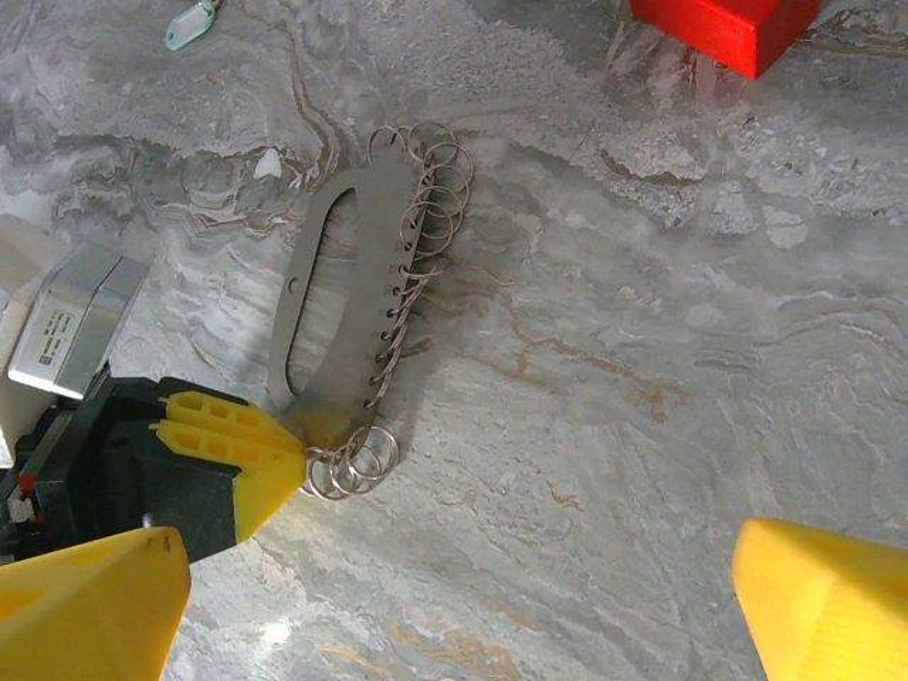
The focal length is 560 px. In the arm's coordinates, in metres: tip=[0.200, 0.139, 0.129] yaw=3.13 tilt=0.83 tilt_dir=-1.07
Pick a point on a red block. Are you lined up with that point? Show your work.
Red block: at (745, 34)
Going straight down, the gripper lands at: (617, 516)
Gap right in the picture ≈ 0.060 m
Gap up in the picture ≈ 0.149 m
Picture right, in the arm's axes = (cos(yaw), sin(yaw)) = (cos(3.13), sin(3.13)) = (-1.000, 0.012)
Picture up, in the arm's axes = (-sin(yaw), cos(yaw)) = (-0.012, -1.000)
Move = gap right * picture right + gap up * picture up = 0.060 * (-1.000, 0.012) + 0.149 * (-0.012, -1.000) = (-0.062, -0.148) m
Target = tip + move = (0.200, 0.139) + (-0.062, -0.148) = (0.138, -0.009) m
Distance to move = sqrt((-0.062)^2 + (-0.148)^2) = 0.160 m
Lined up (within 0.02 m)? 0.160 >= 0.02, so no
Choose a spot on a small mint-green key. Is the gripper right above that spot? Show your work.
Small mint-green key: at (185, 31)
Going straight down, the gripper lands at: (617, 516)
Gap right in the picture ≈ -0.255 m
Gap up in the picture ≈ 0.309 m
Picture right, in the arm's axes = (cos(yaw), sin(yaw)) = (cos(3.13), sin(3.13)) = (-1.000, 0.012)
Picture up, in the arm's axes = (-sin(yaw), cos(yaw)) = (-0.012, -1.000)
Move = gap right * picture right + gap up * picture up = -0.255 * (-1.000, 0.012) + 0.309 * (-0.012, -1.000) = (0.251, -0.312) m
Target = tip + move = (0.200, 0.139) + (0.251, -0.312) = (0.451, -0.173) m
Distance to move = sqrt(0.251^2 + (-0.312)^2) = 0.400 m
Lined up (within 0.02 m)? 0.400 >= 0.02, so no
